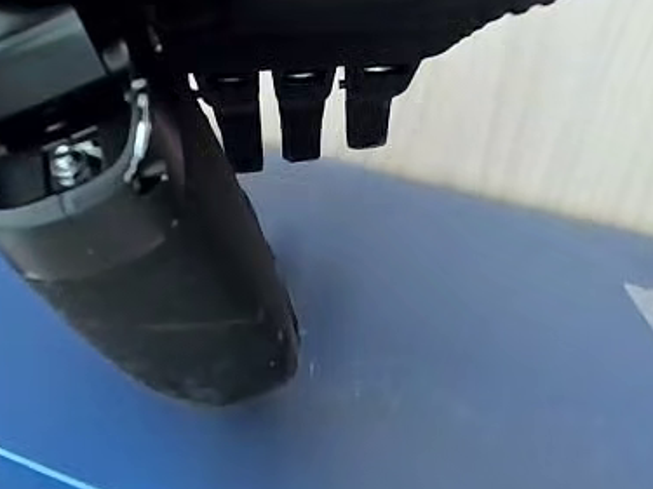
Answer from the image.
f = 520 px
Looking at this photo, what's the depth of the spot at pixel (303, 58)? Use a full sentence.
Seen from the camera, the spot at pixel (303, 58) lies at a depth of 3.3 inches.
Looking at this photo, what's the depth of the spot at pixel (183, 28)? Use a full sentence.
Seen from the camera, the spot at pixel (183, 28) lies at a depth of 2.6 inches.
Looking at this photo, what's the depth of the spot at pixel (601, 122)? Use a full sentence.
Seen from the camera, the spot at pixel (601, 122) lies at a depth of 11.5 inches.
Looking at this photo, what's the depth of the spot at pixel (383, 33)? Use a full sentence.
Seen from the camera, the spot at pixel (383, 33) lies at a depth of 3.0 inches.
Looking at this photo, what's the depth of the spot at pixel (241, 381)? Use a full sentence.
Seen from the camera, the spot at pixel (241, 381) lies at a depth of 3.6 inches.
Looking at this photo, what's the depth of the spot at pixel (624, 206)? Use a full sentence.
Seen from the camera, the spot at pixel (624, 206) lies at a depth of 12.0 inches.
